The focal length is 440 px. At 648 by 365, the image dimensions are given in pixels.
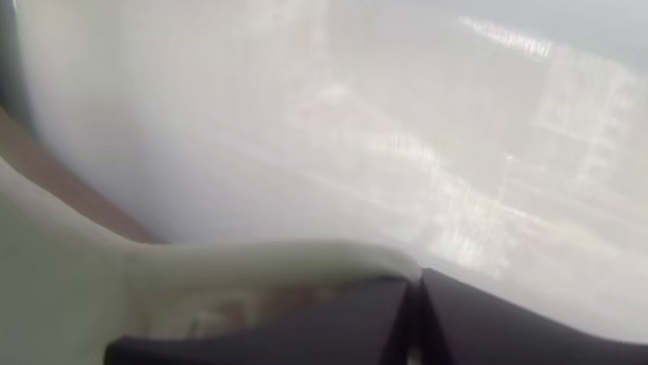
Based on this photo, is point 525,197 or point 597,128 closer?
point 597,128

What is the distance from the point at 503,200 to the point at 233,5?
1.156 ft

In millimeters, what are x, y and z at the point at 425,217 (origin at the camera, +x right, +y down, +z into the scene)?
(108, 37, 461)

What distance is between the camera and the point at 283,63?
46.2cm

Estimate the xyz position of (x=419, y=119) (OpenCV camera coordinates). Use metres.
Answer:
(0.089, -0.059, 0.404)

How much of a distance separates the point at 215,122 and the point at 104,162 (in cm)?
42.0

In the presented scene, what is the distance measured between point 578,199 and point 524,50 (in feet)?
0.473

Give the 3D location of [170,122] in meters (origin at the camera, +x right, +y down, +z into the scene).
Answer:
(-0.234, -0.087, 0.634)

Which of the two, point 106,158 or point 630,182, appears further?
point 106,158

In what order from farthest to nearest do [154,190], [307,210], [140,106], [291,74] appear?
[154,190] > [140,106] > [307,210] > [291,74]

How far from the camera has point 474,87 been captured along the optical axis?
35.5 cm

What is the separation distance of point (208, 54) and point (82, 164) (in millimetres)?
613

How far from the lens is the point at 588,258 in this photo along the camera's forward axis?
14.45 inches

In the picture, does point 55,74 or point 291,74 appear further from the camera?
point 55,74

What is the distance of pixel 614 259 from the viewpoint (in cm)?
35.0

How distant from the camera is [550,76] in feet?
1.015

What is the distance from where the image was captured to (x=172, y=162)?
686mm

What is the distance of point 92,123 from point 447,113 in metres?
0.713

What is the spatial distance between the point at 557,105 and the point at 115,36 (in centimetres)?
61.8

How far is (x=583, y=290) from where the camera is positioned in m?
0.388

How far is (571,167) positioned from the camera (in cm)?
33.5

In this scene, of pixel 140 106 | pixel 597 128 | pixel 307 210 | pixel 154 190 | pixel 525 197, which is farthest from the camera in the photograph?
pixel 154 190

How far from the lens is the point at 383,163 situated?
45.6 cm
